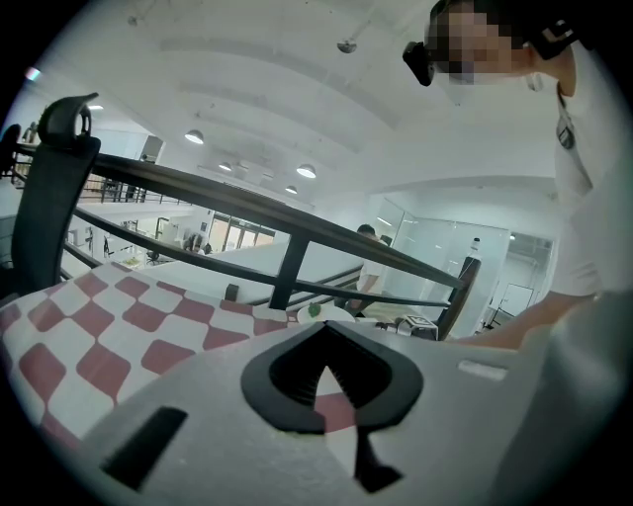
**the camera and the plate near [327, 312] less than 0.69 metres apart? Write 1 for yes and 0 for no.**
1

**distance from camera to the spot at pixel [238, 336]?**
about 0.27 metres

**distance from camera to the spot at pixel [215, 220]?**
about 5.43 metres

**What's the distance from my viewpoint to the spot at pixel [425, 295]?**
about 3.24 metres

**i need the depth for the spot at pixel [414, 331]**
about 0.26 metres

